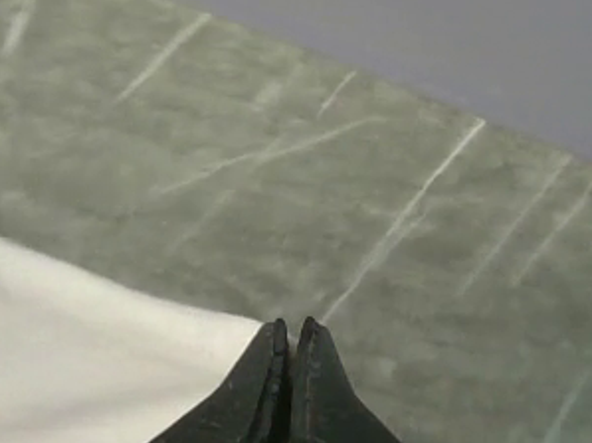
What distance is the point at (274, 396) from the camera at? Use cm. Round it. 11 centimetres
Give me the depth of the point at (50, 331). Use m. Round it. 0.35 metres
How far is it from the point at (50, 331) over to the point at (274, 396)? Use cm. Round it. 27 centimetres
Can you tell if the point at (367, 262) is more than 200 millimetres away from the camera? Yes
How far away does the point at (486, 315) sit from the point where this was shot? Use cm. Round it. 36 centimetres
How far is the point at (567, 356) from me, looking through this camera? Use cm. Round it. 35 centimetres
